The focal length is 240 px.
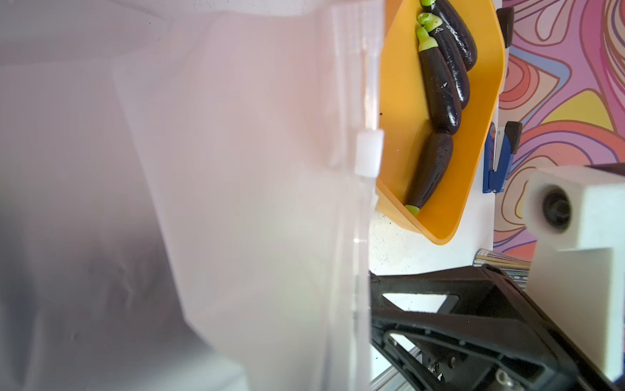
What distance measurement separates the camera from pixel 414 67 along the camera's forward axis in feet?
1.236

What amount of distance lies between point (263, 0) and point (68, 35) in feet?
0.437

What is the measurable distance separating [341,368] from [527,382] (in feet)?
0.286

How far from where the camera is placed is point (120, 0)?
16.5 cm

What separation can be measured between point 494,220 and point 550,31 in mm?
431

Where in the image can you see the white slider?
(369, 155)

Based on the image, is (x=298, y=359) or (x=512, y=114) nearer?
(x=298, y=359)

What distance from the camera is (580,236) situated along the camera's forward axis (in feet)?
0.324

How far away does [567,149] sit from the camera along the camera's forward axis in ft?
1.811

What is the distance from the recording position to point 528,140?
0.605 metres

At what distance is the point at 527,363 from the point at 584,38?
29.07 inches

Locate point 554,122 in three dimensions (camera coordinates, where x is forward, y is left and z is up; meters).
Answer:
(0.563, -0.561, 0.158)

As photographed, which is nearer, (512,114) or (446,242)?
(446,242)

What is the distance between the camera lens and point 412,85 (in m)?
0.376

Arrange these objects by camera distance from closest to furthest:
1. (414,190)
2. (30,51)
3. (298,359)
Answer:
(298,359)
(30,51)
(414,190)

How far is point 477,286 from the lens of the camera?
14.9cm

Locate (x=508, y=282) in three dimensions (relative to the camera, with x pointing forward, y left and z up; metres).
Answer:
(0.150, -0.122, -0.051)

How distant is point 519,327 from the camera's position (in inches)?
4.55
